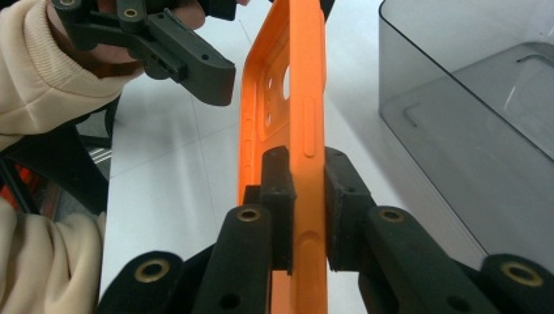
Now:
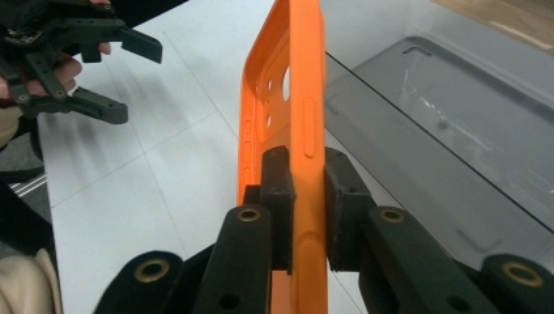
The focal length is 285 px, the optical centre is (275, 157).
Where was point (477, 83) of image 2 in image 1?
out of view
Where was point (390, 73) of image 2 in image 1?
[493, 85]
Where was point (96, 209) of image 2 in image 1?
[146, 186]
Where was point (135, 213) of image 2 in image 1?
[180, 198]
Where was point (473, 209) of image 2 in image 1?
out of view
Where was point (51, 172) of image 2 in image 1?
[116, 143]
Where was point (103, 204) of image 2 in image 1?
[154, 183]
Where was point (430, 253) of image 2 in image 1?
on the gripper
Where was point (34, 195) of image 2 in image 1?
hidden
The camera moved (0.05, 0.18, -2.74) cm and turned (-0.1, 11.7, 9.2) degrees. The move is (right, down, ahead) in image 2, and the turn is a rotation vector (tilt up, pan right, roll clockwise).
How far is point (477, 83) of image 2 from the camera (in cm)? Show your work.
Same point in image 1: out of view, so can't triangulate
Depth by eye ≈ 27.4 cm
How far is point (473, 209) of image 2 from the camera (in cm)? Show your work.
Same point in image 1: out of view, so can't triangulate
Depth by eye ≈ 21.4 cm
